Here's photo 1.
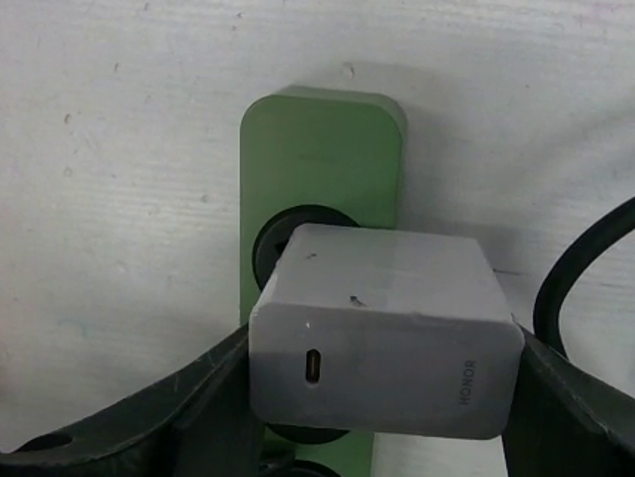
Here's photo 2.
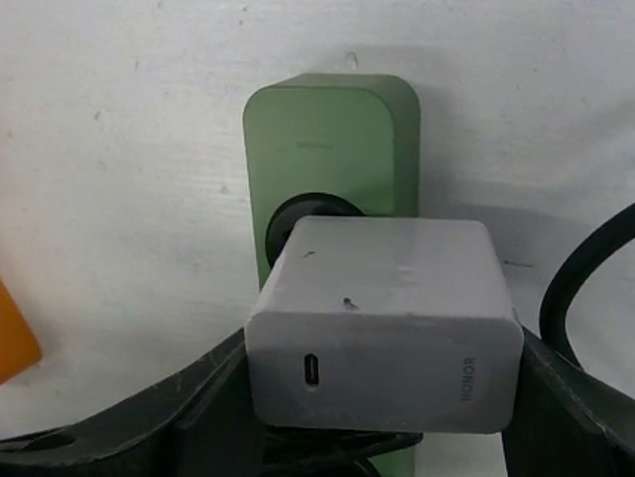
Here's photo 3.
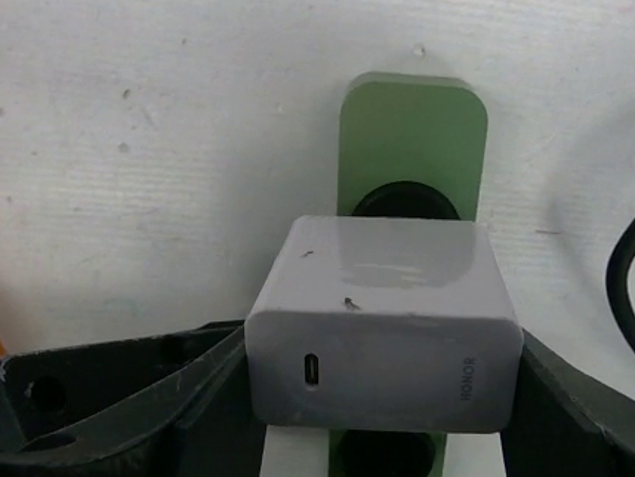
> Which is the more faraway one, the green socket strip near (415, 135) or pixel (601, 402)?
the green socket strip near (415, 135)
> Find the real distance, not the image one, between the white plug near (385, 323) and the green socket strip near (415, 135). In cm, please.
approx. 8.4 cm
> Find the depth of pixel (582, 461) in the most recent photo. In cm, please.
approx. 7.7 cm
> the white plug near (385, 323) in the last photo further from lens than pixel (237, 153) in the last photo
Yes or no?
no
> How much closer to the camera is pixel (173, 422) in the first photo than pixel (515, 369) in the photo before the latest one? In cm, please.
3.0 cm
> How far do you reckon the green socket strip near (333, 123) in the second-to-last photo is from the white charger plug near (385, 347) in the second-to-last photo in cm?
approx. 7.2 cm
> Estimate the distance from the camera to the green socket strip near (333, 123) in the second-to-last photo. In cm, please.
approx. 16.1 cm
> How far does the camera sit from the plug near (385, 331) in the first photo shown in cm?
approx. 11.3 cm
